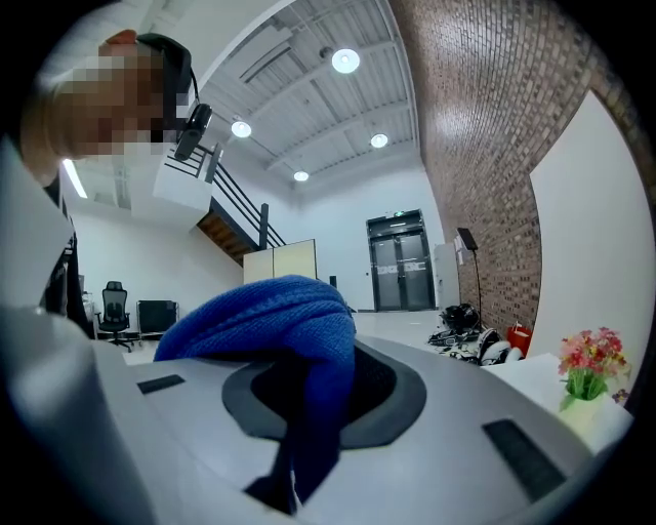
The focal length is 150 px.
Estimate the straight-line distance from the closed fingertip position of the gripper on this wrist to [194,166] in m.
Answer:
4.30

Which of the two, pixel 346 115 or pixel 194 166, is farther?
pixel 346 115

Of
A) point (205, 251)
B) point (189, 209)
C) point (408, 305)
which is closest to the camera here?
point (189, 209)

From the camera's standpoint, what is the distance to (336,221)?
5986 mm

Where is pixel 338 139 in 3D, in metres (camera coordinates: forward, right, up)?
(4.873, 0.384, 4.350)

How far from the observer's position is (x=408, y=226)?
4.82 m

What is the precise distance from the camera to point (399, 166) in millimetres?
4967

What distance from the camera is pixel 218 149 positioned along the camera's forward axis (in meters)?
2.76

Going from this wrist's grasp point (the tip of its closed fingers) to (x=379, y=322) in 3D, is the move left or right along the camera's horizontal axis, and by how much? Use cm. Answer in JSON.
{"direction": "right", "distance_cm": 135.5}

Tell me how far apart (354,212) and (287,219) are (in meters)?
2.86

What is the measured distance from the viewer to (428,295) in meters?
4.35

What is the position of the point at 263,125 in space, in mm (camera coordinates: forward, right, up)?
(4009, -2139, 4433)

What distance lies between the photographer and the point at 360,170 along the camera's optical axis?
5.66m

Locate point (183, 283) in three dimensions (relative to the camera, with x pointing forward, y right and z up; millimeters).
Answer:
(2964, -3521, -605)

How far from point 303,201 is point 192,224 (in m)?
4.81

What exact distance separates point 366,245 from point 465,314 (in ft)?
12.08

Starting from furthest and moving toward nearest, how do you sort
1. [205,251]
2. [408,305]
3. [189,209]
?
1. [408,305]
2. [205,251]
3. [189,209]

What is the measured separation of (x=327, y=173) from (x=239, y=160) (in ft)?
11.90

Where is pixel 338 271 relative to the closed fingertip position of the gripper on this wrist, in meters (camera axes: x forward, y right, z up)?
(5.652, 0.399, -0.411)

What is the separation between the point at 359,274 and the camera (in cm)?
541.7

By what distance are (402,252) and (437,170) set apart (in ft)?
8.90

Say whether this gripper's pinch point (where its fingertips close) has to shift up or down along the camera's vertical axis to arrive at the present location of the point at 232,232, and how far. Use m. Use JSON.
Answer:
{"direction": "up", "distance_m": 0.699}

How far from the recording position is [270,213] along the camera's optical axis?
18.851ft

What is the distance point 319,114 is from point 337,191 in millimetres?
2924

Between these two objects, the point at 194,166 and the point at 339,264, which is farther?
the point at 339,264

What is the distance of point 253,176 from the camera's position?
5.16 meters

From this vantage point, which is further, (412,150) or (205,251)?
(412,150)
